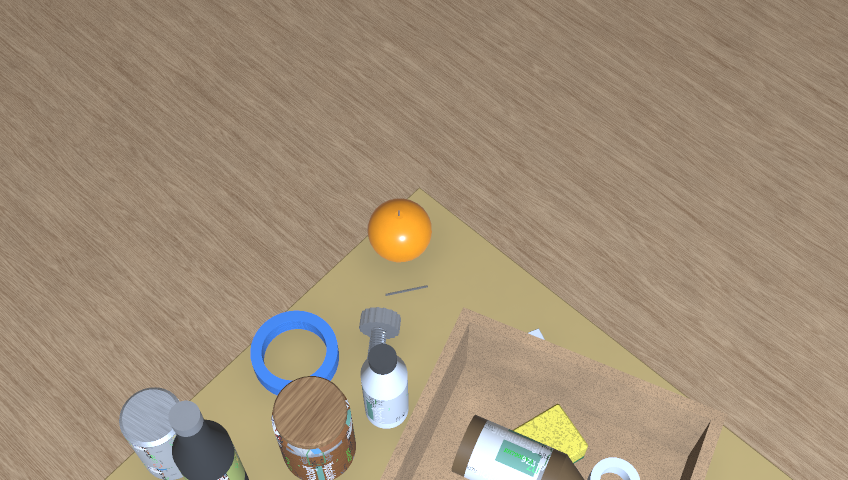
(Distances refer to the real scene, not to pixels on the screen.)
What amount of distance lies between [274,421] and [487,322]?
0.252 meters

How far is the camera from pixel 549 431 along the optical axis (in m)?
1.252

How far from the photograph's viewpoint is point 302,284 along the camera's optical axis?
213.8 cm

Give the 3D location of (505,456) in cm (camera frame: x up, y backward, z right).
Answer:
(-22.5, -117.1, 8.5)

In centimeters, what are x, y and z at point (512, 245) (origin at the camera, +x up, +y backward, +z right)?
(-1.1, -217.8, 17.1)

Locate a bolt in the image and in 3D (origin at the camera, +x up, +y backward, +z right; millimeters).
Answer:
(379, 325), at (-100, -1318, -52)

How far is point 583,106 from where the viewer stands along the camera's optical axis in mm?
2337

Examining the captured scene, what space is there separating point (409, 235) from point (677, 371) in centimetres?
88.5

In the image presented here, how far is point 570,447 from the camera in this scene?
48.92 inches

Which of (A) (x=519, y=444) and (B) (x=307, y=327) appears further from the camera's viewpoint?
(B) (x=307, y=327)

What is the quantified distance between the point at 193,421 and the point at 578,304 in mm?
1173

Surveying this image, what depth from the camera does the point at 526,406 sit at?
1.307 meters

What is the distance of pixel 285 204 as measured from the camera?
7.296 ft

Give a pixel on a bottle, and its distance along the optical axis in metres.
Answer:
(202, 446), 1.101 metres

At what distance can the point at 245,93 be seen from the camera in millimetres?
2355

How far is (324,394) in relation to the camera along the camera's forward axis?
118.5 centimetres

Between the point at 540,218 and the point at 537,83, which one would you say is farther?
the point at 537,83

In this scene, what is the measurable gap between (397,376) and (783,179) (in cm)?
131.5

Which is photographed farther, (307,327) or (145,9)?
(145,9)
